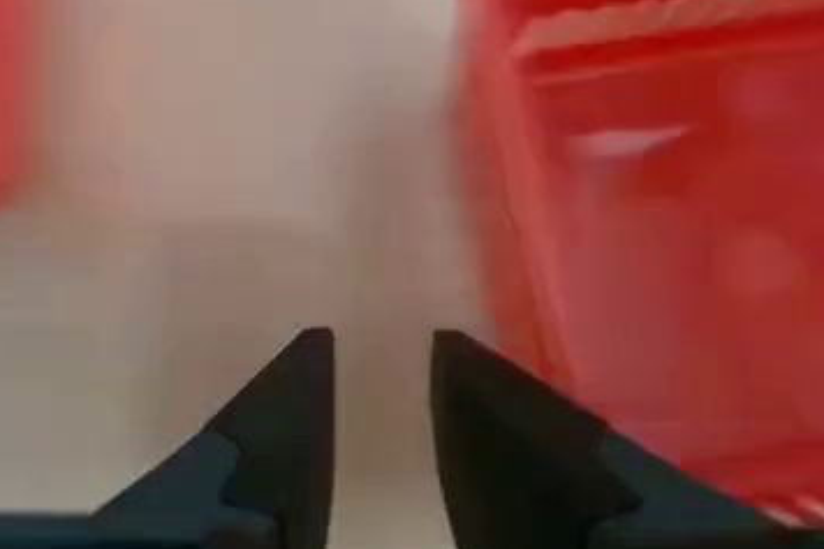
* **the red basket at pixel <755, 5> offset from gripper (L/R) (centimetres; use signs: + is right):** +6.8
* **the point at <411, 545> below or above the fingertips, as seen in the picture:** below
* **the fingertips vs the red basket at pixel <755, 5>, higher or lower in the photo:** lower
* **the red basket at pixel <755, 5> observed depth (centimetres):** 13.2
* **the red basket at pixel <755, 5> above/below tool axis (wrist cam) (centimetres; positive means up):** +5.1
